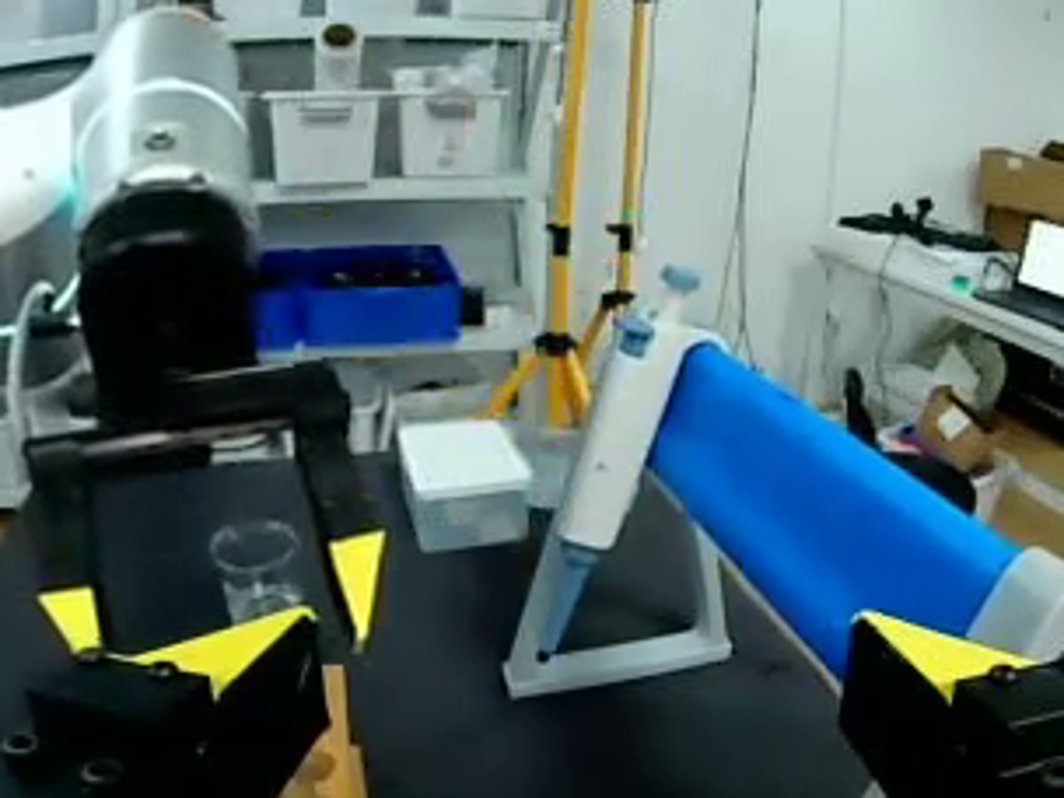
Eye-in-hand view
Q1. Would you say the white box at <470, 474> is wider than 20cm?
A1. no

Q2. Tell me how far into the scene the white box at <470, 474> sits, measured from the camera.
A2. 64.0cm

